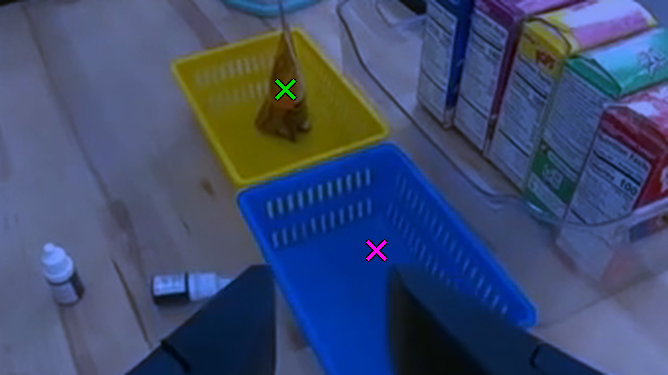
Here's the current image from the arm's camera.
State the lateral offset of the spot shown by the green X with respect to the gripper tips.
Left by 0.009 m.
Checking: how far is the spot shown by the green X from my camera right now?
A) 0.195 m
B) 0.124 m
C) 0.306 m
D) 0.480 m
D
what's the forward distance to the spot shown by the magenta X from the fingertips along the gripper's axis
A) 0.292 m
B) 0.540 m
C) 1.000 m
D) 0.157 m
A
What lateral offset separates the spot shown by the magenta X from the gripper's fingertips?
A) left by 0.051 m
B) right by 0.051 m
B
